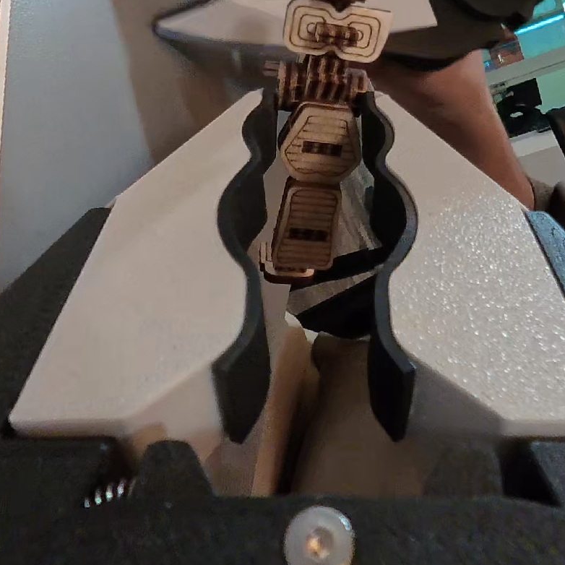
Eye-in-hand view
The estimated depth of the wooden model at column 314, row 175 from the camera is 0.136 m.
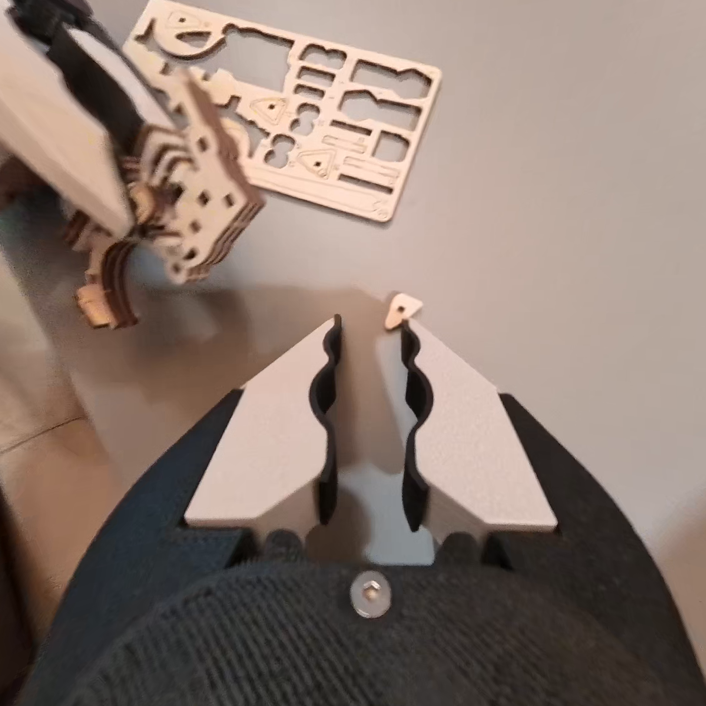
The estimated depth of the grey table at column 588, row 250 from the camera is 0.155 m.
